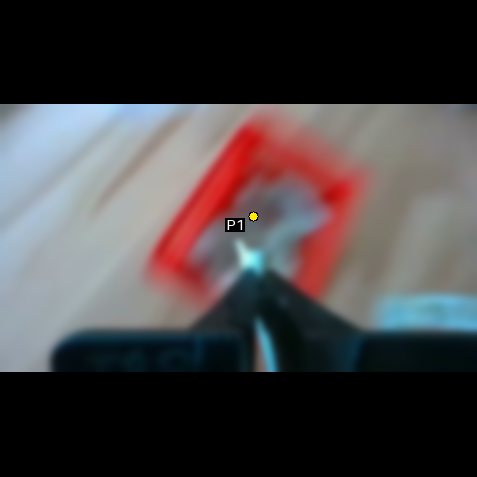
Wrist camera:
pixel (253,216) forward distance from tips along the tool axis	117 mm
